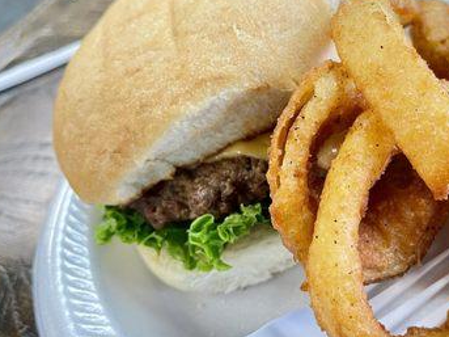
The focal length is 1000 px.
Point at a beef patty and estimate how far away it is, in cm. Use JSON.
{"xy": [204, 190], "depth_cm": 34.4}
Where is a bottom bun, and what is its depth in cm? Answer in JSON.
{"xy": [237, 256], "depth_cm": 35.0}
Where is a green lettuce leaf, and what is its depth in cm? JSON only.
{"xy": [183, 235], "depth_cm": 35.5}
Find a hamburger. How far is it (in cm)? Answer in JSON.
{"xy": [198, 101], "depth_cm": 32.5}
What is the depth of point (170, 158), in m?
0.337
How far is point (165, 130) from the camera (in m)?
0.325
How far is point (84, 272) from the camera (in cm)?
36.4
